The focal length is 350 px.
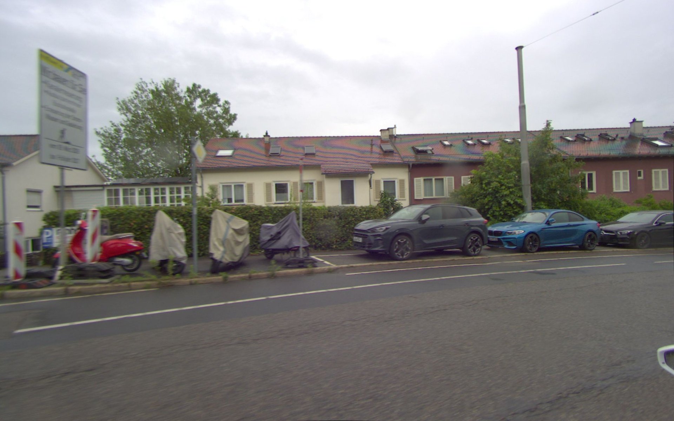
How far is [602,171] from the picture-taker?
81.9 feet

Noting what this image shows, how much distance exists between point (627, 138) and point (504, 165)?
16297mm

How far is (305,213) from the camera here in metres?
12.0

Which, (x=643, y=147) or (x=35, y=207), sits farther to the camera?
(x=643, y=147)

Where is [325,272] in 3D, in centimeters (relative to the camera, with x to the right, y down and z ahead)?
(-35, 140, 846)

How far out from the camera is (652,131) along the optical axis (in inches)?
1114

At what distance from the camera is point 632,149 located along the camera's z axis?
2472 cm

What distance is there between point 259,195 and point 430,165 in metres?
12.2

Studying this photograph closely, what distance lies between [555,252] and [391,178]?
13696 millimetres

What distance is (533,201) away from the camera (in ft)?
52.4

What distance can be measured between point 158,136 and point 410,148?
894 inches

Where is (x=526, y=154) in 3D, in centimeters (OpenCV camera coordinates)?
(904, -272, 1673)

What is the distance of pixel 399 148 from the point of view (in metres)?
25.9

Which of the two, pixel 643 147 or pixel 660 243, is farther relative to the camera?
pixel 643 147

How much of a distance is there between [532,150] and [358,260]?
39.2ft

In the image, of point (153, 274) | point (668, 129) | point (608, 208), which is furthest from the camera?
point (668, 129)

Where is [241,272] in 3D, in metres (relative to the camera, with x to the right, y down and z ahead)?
(-2.25, 1.32, 7.91)

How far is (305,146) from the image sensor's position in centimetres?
2571

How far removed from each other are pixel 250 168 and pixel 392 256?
52.9 ft

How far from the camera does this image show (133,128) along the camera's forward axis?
33.5 m

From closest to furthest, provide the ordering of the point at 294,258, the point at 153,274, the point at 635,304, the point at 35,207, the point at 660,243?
the point at 635,304
the point at 153,274
the point at 294,258
the point at 660,243
the point at 35,207

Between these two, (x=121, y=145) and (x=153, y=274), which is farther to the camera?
(x=121, y=145)

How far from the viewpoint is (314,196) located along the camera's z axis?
23.8 metres
